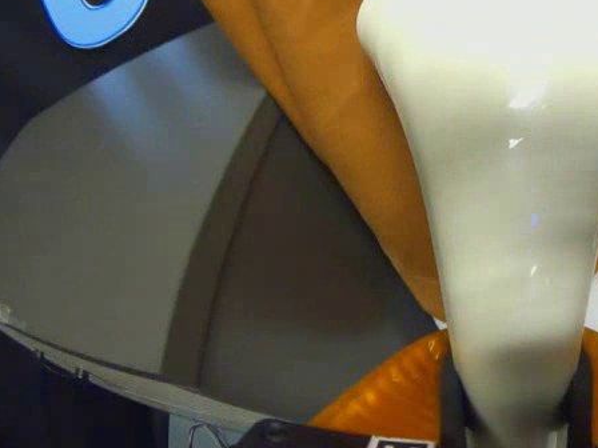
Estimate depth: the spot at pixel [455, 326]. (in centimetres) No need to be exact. 11
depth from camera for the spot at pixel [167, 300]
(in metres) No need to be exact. 0.13
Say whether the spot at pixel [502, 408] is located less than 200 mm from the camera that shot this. yes
